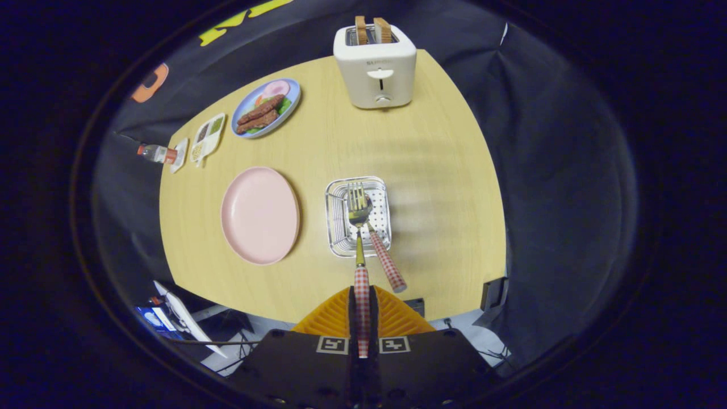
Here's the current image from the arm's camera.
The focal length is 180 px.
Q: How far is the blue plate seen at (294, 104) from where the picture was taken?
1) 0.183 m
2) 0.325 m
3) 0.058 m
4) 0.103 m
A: 2
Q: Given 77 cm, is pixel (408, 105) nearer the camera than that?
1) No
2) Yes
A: 2
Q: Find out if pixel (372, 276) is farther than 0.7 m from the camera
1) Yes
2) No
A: 2
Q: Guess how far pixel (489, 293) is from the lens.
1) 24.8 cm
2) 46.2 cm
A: 1
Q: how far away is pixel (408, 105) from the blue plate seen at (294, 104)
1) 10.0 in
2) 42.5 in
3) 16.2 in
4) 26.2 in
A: 1
